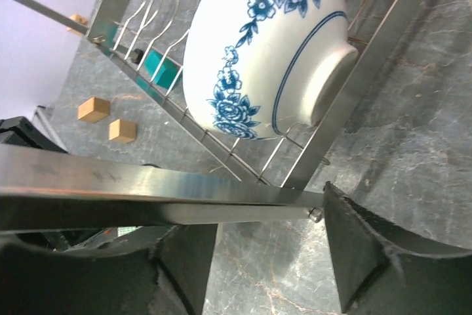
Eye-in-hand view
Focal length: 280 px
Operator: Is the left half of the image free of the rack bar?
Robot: No.
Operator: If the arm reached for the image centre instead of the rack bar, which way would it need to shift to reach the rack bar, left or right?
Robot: Left.
